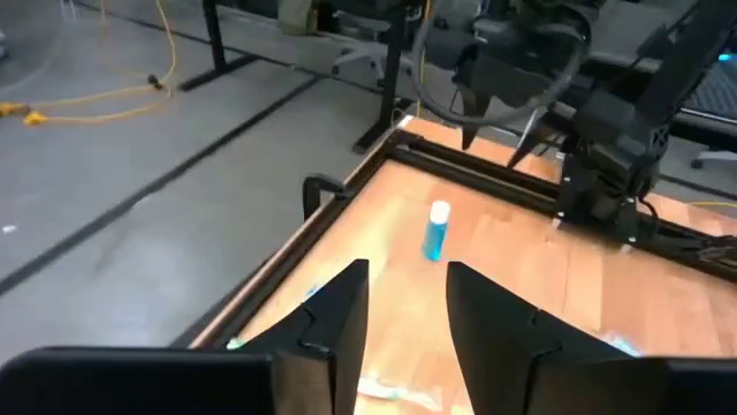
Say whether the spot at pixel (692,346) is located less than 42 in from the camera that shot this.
Yes
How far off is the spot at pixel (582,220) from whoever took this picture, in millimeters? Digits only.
589
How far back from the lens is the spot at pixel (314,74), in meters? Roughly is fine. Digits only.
2.97
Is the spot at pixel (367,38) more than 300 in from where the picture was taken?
No
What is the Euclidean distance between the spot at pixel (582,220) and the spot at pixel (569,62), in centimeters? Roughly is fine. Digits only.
37
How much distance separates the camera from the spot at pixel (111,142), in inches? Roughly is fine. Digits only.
82
